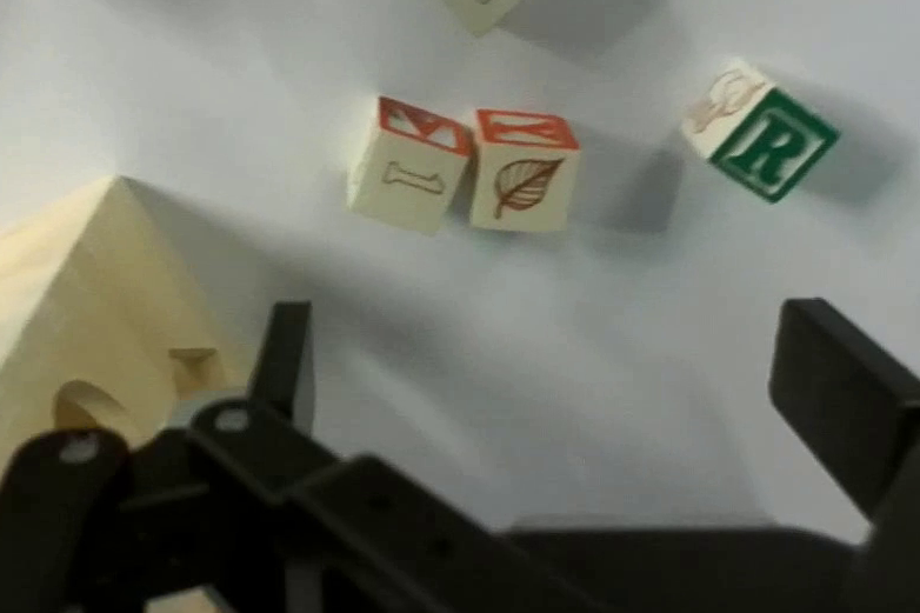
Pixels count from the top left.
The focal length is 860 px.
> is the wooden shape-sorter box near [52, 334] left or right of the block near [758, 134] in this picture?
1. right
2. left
2. left
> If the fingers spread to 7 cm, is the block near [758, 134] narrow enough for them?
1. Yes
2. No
1. Yes
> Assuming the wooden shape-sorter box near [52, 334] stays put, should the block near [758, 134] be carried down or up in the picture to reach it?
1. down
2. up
1. down
